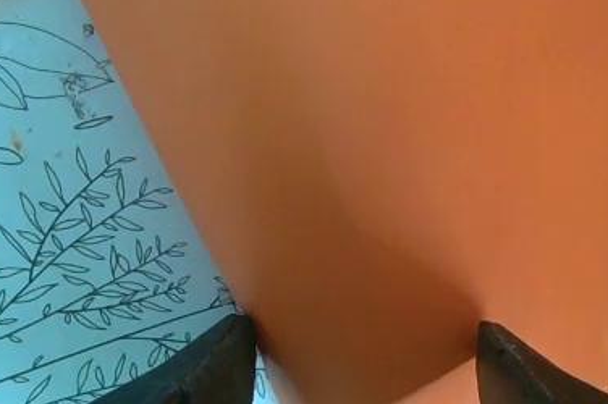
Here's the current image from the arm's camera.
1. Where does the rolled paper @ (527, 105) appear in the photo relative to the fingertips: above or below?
Above.
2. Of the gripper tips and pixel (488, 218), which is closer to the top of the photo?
Pixel (488, 218).
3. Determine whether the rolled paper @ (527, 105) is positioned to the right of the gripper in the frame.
Yep.
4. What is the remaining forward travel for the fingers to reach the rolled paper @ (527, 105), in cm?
4.7
